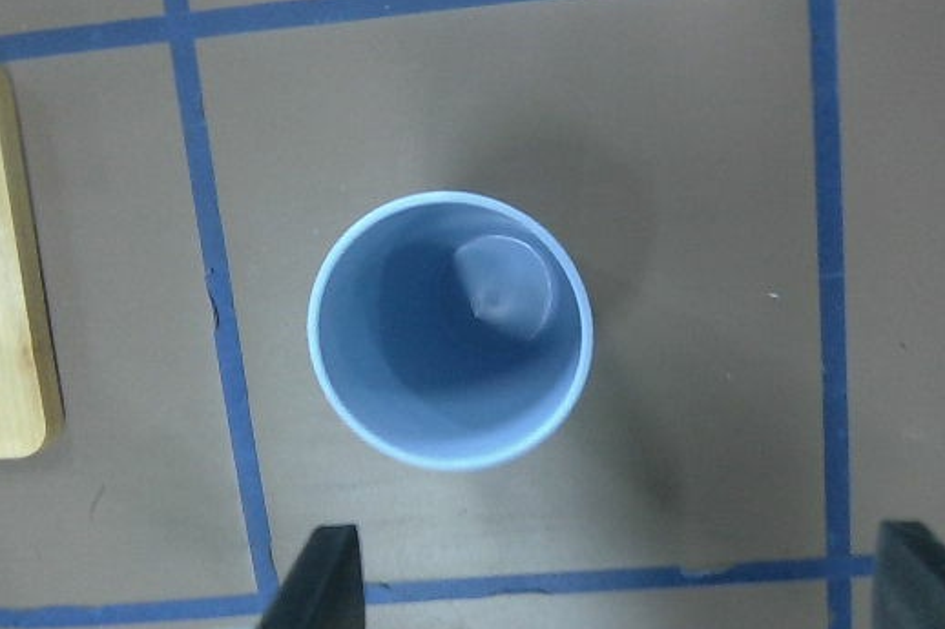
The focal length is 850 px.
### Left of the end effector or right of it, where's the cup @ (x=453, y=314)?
Left!

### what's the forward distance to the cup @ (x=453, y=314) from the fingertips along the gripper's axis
I'd say 18.2 centimetres.

